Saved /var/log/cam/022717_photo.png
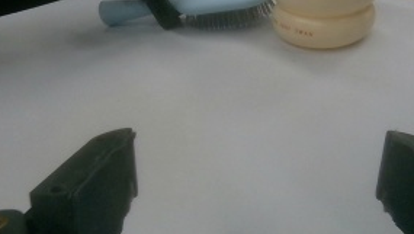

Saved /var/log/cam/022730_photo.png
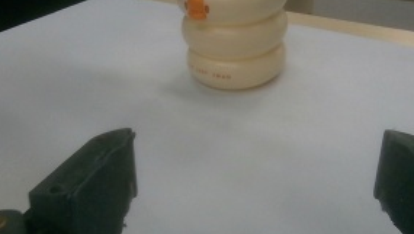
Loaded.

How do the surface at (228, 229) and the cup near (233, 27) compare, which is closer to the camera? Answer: the surface at (228, 229)
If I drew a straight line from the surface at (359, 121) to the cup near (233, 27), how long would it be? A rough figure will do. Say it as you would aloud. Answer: thirteen centimetres
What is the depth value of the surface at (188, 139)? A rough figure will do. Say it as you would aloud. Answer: twenty-six centimetres
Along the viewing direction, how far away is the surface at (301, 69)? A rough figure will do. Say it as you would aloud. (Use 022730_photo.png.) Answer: thirty-four centimetres
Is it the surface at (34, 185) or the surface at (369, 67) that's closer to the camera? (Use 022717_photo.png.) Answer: the surface at (34, 185)
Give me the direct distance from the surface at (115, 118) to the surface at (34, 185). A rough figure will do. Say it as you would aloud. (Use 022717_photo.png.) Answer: eight centimetres
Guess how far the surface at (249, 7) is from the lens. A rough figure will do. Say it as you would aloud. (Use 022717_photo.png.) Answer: thirty-seven centimetres
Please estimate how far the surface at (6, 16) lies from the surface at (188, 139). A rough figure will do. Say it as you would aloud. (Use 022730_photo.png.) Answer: sixty-nine centimetres
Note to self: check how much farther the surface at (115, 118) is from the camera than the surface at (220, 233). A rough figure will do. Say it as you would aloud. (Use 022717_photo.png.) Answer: nine centimetres
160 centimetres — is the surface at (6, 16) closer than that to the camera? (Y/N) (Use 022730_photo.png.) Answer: Y
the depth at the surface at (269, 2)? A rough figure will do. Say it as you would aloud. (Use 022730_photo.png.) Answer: twenty-seven centimetres
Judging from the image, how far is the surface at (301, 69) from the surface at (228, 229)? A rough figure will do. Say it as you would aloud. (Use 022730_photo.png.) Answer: twenty-one centimetres
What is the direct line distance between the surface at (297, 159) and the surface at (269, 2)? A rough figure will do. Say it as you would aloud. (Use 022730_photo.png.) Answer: thirteen centimetres
